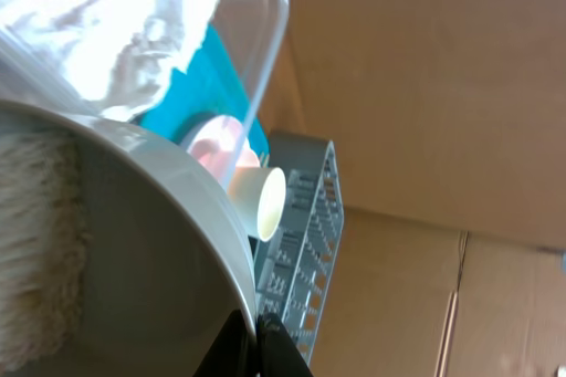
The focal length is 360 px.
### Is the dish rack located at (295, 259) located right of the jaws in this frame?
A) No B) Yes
B

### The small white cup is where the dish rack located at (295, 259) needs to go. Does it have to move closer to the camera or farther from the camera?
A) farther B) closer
B

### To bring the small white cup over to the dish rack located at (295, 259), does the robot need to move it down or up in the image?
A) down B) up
A

